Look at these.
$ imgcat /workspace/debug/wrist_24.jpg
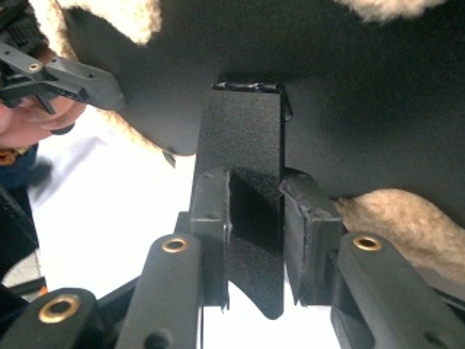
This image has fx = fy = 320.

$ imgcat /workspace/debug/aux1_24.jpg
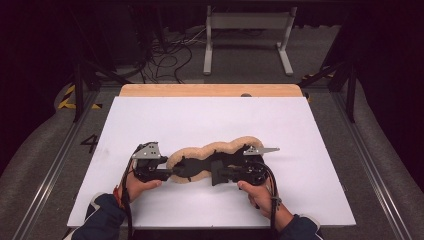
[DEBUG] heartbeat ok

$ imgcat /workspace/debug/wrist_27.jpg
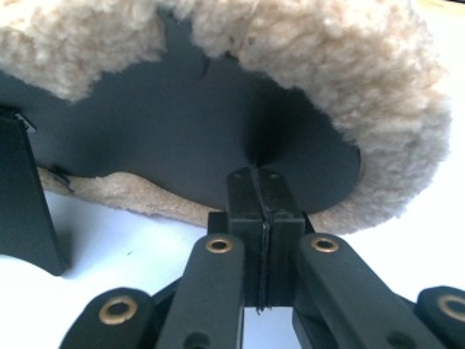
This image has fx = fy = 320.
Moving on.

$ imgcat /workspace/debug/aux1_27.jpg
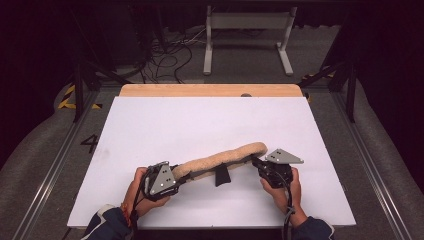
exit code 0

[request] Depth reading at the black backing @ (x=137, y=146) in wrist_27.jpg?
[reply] 0.106 m.
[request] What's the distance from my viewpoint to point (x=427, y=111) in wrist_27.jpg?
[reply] 0.066 m.
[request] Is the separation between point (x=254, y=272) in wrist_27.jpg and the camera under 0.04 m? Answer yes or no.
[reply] No.
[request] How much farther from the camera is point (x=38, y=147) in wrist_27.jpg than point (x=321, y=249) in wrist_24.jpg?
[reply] 0.067 m.
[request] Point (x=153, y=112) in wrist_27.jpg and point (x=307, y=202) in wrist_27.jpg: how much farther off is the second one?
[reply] 0.027 m.
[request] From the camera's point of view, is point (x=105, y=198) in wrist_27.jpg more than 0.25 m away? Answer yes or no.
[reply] No.
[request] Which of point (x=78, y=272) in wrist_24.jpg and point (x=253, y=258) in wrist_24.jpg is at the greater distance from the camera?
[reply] Point (x=78, y=272) in wrist_24.jpg.
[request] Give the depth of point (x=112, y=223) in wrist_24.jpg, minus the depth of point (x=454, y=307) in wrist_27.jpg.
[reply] 0.171 m.
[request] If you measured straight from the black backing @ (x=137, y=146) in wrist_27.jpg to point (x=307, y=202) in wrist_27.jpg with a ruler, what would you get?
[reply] 0.062 m.
